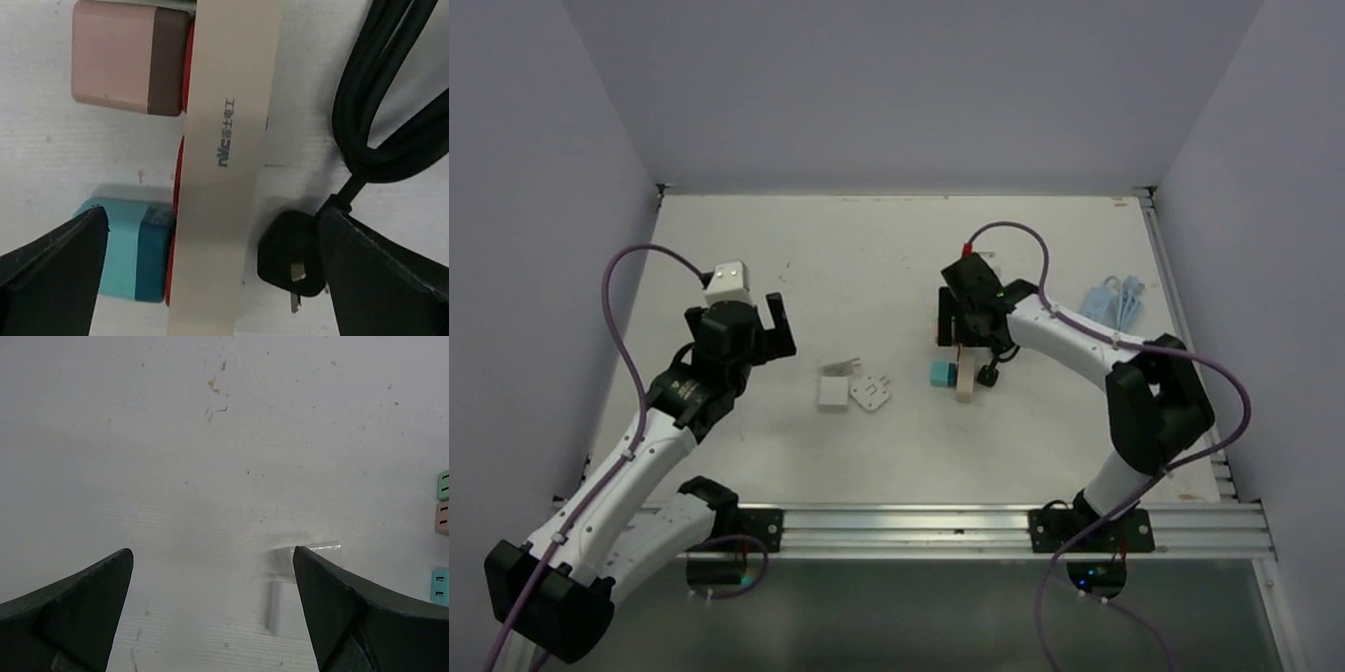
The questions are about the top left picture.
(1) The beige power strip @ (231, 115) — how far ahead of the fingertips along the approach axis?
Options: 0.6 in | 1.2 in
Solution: 1.2 in
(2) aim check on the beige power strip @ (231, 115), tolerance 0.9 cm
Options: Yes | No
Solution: No
